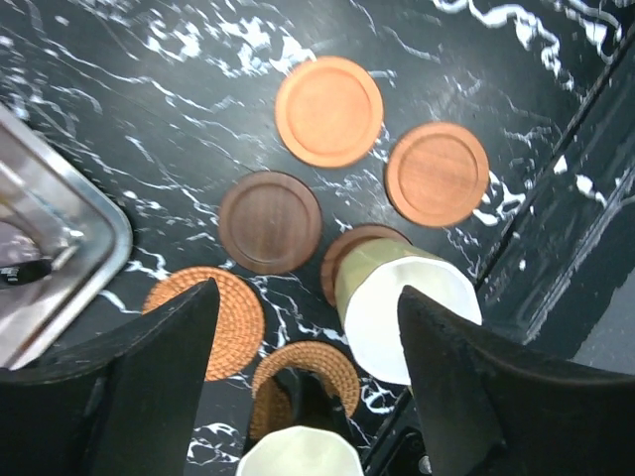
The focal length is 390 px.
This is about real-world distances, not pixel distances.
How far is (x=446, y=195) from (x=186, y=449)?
0.947ft

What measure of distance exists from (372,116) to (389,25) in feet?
0.249

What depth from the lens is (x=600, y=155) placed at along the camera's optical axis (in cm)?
34.4

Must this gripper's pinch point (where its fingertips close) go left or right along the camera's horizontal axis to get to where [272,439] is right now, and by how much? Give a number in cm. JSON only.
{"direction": "left", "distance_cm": 2.2}

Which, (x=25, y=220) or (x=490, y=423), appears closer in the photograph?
(x=490, y=423)

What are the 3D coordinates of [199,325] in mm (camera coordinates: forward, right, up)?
(126, -36, -28)

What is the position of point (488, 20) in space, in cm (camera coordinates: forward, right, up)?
(32.1, 14.9, 18.4)

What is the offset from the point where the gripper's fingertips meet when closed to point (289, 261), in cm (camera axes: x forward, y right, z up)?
(18.9, -1.6, 0.1)

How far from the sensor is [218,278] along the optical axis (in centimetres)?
34.0

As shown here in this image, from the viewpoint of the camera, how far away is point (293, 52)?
0.318 metres

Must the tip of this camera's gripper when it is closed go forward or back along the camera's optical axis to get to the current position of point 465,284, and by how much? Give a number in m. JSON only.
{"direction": "forward", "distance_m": 0.081}

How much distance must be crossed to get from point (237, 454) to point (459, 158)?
0.343 meters

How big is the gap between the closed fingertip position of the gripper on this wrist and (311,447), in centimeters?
14.7

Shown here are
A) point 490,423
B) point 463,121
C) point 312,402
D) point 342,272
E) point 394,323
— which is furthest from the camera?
point 463,121

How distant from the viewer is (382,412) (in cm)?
37.2

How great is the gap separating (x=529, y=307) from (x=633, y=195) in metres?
0.136

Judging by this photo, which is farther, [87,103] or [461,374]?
[87,103]

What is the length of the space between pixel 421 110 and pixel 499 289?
178 millimetres

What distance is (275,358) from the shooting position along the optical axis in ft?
1.159

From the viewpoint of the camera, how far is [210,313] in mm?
141

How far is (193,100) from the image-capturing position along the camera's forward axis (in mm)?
321

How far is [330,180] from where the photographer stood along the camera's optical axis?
336 millimetres

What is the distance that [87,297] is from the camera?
1.091ft

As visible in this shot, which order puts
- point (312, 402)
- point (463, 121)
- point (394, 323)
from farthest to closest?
point (463, 121) → point (312, 402) → point (394, 323)

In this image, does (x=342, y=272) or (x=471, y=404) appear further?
(x=342, y=272)

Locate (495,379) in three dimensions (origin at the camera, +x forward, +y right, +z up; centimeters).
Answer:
(6.9, 3.3, -2.5)

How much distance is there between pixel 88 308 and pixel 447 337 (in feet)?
1.124
